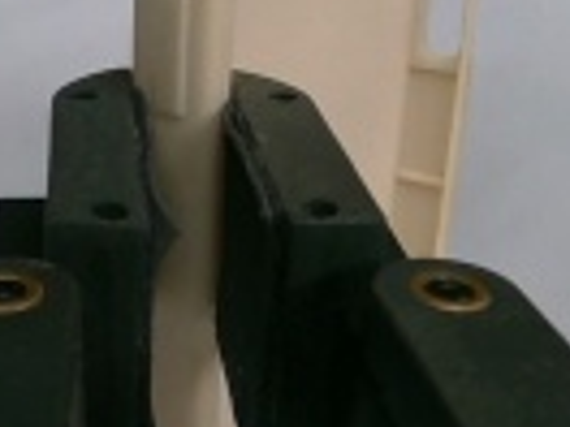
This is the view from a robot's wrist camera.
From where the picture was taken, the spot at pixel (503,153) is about 0.373 metres away.
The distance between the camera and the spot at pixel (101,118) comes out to 0.096 metres.
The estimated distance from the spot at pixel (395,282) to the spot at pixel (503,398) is 0.014 metres.
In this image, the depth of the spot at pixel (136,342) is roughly 0.079 metres.
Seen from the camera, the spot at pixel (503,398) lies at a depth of 0.065 metres.
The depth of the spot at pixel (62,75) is 0.278 metres.
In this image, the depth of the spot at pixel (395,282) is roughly 0.076 metres.
